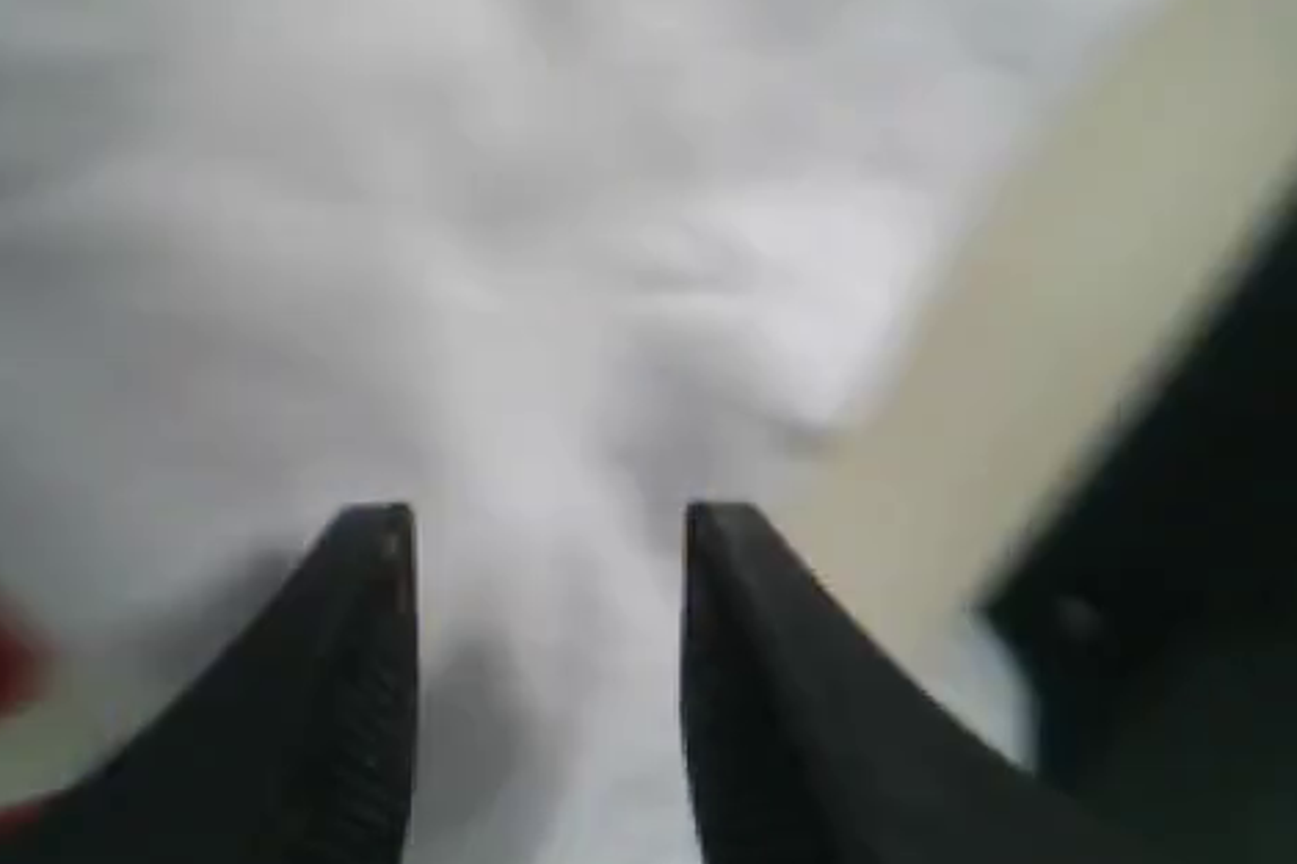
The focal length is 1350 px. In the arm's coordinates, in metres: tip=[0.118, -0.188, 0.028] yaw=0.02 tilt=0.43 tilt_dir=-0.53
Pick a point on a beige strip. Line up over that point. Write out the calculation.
Beige strip: pixel (1127, 252)
Where the gripper would land: (421, 334)
Offset right in the image ≈ 0.111 m
Offset up in the image ≈ -0.020 m (as if seen from straight overhead; perspective puts the point's pixel above the landing spot)
Image right, in the arm's axes = (cos(yaw), sin(yaw)) = (cos(0.02), sin(0.02)) = (1.000, 0.020)
Image up, in the arm's axes = (-sin(yaw), cos(yaw)) = (-0.020, 1.000)
Move = offset right × image right + offset up × image up = 0.111 × (1.000, 0.020) + (-0.020) × (-0.020, 1.000) = (0.111, -0.018) m
Target = tip + move = (0.118, -0.188) + (0.111, -0.018) = (0.229, -0.206) m
Distance to move = √(0.111² + (-0.018)²) = 0.112 m
Lined up already (within 0.02 m)? 0.112 ≥ 0.02, so no
